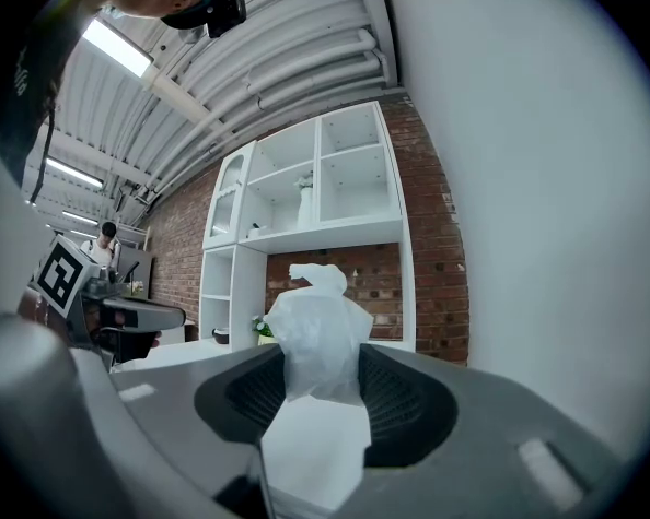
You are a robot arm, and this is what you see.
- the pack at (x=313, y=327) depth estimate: 9.0 cm.
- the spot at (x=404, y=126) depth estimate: 85.1 cm.
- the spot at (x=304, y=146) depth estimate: 86.5 cm.
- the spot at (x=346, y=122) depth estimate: 70.4 cm.
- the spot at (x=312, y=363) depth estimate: 8.5 cm.
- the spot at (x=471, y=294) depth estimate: 57.8 cm.
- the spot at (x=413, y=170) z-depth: 78.7 cm.
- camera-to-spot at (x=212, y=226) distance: 80.5 cm.
